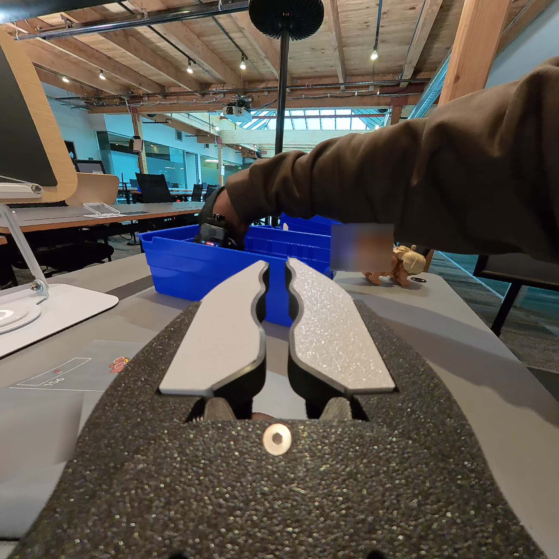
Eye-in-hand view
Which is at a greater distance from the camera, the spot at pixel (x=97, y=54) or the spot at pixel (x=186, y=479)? spot at pixel (x=97, y=54)
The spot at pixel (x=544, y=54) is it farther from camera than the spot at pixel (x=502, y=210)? Yep.
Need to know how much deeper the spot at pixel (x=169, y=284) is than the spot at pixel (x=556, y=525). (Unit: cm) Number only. 24.2
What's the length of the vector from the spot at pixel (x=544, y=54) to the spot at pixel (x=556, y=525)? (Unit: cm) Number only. 455.0
